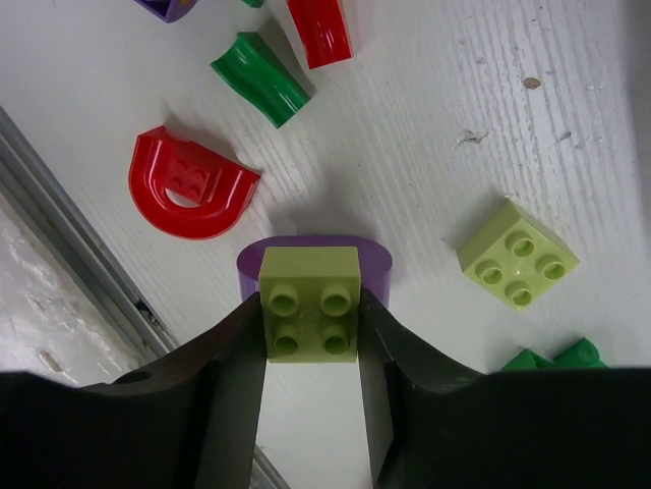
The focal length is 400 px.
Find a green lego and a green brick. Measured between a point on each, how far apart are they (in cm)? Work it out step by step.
Green lego: pixel (249, 66), depth: about 14.3 cm
Green brick: pixel (310, 284), depth: about 12.7 cm
Offset across the image: about 7.9 cm
Depth offset = 14.3 - 12.7 = 1.6 cm
Straight-line distance = sqrt(offset across the image^2 + depth offset^2) = sqrt(7.9^2 + 1.6^2) = 8.1 cm
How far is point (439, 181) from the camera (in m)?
0.17
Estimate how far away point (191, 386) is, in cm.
6.5
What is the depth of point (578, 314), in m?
0.18
